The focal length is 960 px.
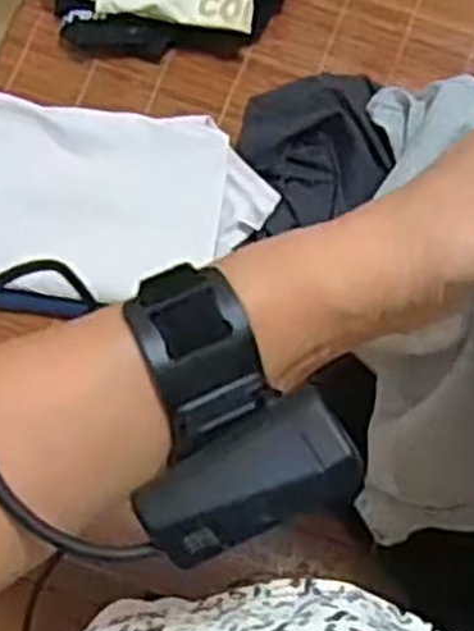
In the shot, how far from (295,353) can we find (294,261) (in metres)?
0.032

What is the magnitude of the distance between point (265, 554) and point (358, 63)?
48.3 centimetres

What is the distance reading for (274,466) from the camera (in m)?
0.305

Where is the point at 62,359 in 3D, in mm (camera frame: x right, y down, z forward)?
(-58, 15, 327)

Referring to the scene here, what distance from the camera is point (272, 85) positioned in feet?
3.121

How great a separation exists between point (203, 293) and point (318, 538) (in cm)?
53.7

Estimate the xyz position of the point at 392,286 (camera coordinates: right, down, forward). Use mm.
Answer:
(53, -10, 322)

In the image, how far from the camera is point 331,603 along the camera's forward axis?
407 mm

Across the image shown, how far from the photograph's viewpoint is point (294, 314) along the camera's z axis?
12.74 inches

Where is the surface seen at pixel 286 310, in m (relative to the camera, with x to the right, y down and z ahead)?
(0.017, -0.002, 0.323)

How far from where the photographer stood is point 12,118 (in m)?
0.896

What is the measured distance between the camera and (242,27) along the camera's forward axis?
0.909 meters

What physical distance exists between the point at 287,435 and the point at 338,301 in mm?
50

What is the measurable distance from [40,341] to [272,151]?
24.15 inches

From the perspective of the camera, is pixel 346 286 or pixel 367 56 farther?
pixel 367 56

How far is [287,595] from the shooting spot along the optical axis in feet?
1.403

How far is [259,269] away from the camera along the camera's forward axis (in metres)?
0.328

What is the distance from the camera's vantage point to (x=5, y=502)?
0.309 m
